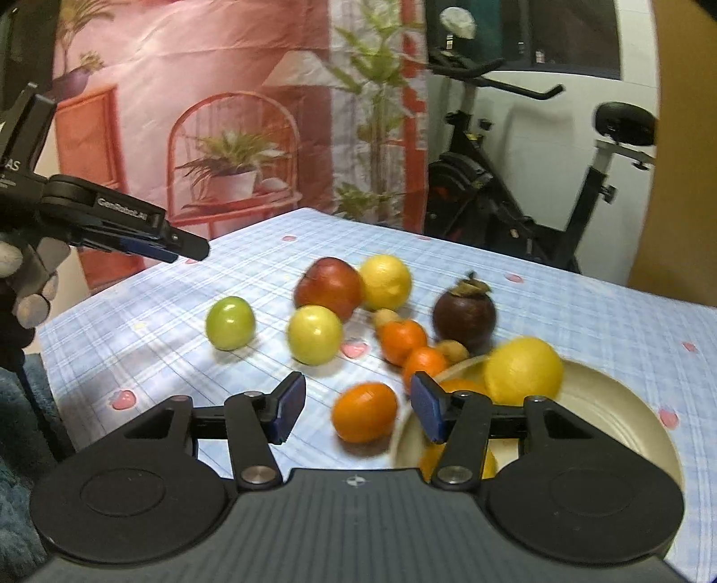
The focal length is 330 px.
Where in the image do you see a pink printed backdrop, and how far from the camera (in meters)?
[224,112], 0.759 meters

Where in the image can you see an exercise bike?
(512,204)

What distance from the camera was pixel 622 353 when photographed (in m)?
0.244

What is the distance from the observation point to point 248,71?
0.732m

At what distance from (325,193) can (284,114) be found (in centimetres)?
28.1

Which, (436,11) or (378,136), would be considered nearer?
(378,136)

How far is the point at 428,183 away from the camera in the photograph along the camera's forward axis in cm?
116.1

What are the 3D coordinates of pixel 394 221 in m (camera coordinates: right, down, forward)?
(0.147, -0.255, 1.158)

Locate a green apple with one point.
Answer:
(230, 323)

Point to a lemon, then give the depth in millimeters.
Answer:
(522, 370), 172 millimeters

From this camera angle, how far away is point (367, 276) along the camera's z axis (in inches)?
11.81

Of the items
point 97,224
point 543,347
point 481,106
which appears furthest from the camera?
point 481,106

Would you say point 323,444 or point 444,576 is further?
point 323,444

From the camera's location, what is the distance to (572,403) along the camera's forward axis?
0.624 ft

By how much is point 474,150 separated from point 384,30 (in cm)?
51.4

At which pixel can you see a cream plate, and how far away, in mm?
[627,403], 164 mm

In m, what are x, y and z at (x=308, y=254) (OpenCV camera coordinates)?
(-0.058, -0.053, 0.451)

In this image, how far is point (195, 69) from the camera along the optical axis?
66.2 cm

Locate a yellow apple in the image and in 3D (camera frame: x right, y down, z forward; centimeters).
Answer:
(313,334), at (-2.7, 2.8, 23.8)

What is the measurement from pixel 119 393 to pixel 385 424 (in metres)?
0.211

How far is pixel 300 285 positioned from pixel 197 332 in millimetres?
113

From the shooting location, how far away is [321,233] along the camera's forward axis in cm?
52.6

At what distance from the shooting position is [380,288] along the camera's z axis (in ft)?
0.967
